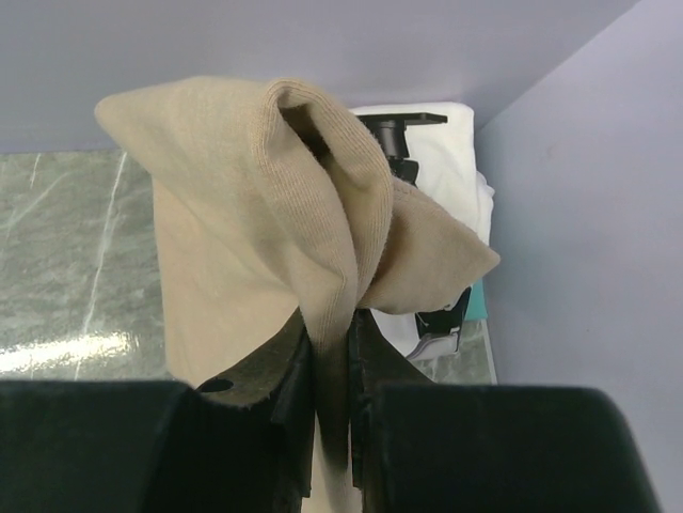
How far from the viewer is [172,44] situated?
0.259m

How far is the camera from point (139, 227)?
14.51 inches

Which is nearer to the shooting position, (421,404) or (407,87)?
(421,404)

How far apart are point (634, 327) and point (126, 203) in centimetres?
42.3

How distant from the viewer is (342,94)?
353 millimetres

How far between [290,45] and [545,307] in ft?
1.024

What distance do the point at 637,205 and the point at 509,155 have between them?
151mm

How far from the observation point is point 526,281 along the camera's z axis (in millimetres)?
411

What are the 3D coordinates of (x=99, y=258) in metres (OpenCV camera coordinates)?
(-0.215, 0.003, 0.357)

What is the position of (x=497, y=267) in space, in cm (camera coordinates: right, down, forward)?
(16.0, 1.4, 45.3)

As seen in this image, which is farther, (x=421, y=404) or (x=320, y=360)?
(x=320, y=360)

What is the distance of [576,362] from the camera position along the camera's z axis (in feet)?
1.179

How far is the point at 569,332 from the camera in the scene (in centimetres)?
36.5

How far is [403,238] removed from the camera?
0.422 ft

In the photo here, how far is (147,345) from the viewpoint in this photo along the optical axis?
356mm

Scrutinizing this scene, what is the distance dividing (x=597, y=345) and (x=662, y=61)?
0.211 meters

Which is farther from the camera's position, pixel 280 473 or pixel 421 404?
pixel 280 473

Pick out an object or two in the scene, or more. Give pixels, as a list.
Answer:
- plain tan t-shirt (235, 215)
